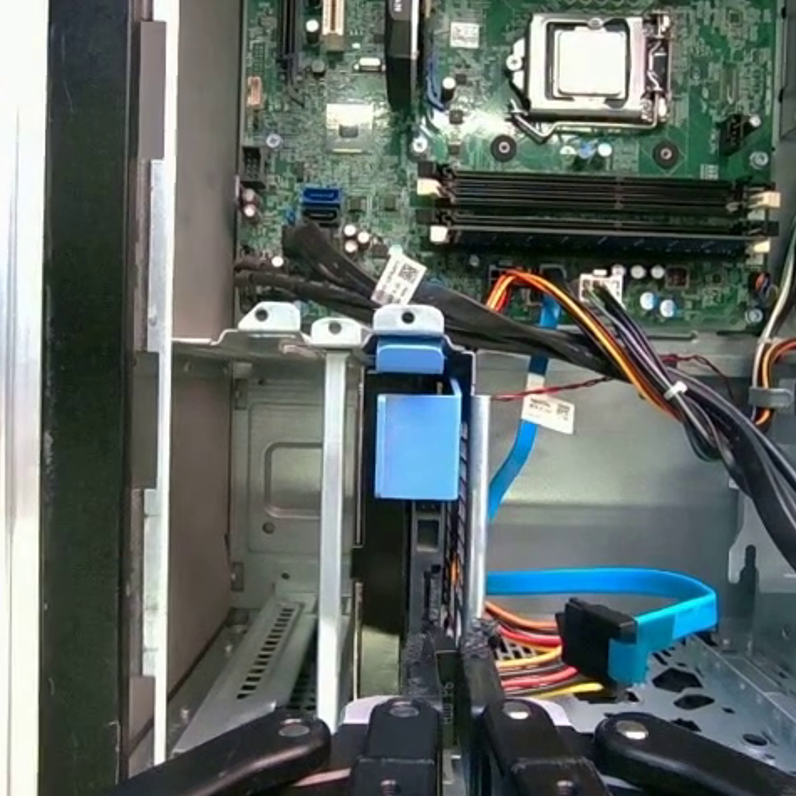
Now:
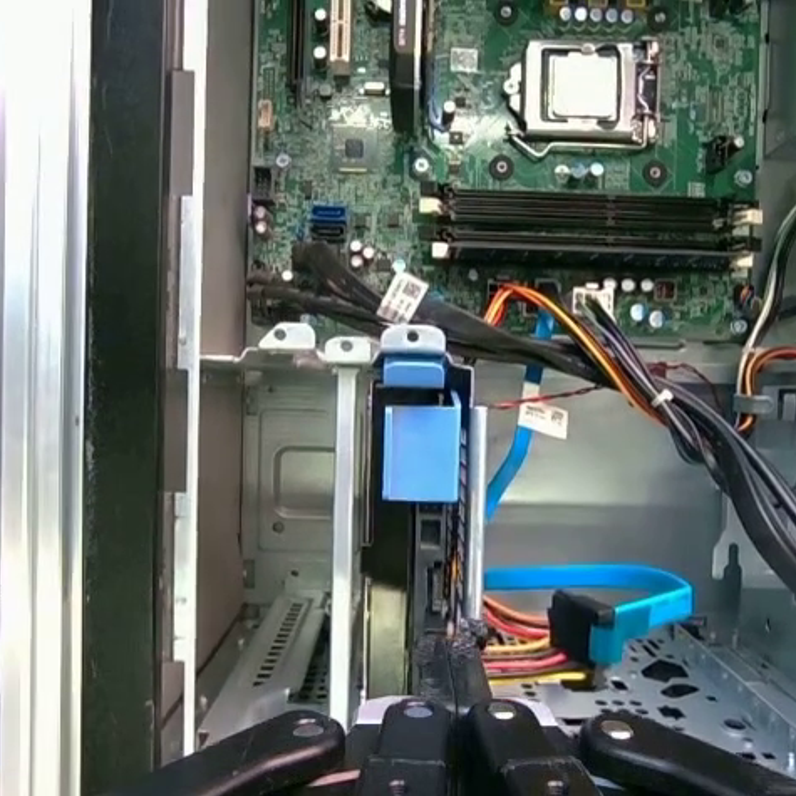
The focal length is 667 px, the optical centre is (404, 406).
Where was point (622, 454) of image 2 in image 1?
[630, 451]
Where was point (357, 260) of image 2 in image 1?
[352, 245]
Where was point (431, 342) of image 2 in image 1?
[429, 324]
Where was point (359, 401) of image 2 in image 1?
[349, 389]
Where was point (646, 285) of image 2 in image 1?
[656, 272]
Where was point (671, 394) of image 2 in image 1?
[685, 386]
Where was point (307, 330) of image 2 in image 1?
[291, 310]
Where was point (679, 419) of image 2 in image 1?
[694, 413]
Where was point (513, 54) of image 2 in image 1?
[516, 29]
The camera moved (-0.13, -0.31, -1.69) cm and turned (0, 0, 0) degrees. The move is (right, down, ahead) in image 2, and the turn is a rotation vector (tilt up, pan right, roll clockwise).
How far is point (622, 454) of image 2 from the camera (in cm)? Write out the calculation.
In image 1: (630, 451)
Lens distortion: small
Corrected for the turn = (630, 451) rotated by (0, 0, 0) degrees = (630, 451)
Parallax in x = 630 - 622 = 8 px, too small to triangulate
Depth by eye ≈ 34.2 cm
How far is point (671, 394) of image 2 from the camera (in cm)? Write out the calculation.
In image 1: (685, 386)
Lens distortion: small
Corrected for the turn = (685, 386) rotated by (0, 0, 0) degrees = (685, 386)
Parallax in x = 685 - 671 = 14 px
Pixels from centre = 685 - 404 = 281 px
Depth = (focal length * move right - pixels from centre * move ahead) / parallax = (667 * (-0.13) - 281 * (-1.69)) / 14 = (-86.71 - (-474.89)) / 14 = 388.18 / 14 = 27.7 cm
